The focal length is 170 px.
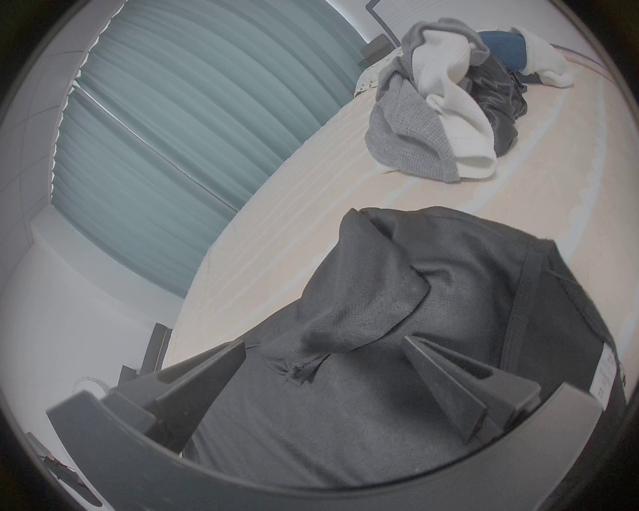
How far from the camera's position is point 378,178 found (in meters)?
0.210

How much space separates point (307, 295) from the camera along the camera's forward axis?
0.482ft

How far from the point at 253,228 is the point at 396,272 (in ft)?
1.679

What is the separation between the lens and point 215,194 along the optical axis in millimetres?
1268

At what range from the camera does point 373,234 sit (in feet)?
0.388

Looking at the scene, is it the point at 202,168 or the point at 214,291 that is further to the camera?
the point at 202,168

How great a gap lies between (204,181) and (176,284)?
57.25 inches

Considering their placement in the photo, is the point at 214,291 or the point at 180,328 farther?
the point at 180,328

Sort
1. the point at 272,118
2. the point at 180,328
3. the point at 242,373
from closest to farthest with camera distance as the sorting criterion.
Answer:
the point at 242,373 < the point at 180,328 < the point at 272,118

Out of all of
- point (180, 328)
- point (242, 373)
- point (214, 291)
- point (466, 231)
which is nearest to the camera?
point (466, 231)

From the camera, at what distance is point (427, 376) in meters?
0.062

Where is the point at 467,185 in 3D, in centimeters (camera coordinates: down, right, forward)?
(-6.2, 13.1, 11.6)

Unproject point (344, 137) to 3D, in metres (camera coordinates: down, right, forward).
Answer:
(-0.328, 0.071, 0.421)

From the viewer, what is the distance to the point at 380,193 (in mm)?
192

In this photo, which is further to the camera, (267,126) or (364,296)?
(267,126)

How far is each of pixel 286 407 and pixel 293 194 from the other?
428mm

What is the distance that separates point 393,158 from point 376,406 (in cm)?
22.3

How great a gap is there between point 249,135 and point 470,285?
145.5 centimetres

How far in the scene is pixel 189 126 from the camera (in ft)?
2.913

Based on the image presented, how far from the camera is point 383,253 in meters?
0.112

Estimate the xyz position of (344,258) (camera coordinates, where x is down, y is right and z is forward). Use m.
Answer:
(0.002, 0.018, 0.122)

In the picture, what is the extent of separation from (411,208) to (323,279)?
108 millimetres

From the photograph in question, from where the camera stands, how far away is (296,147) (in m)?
1.183
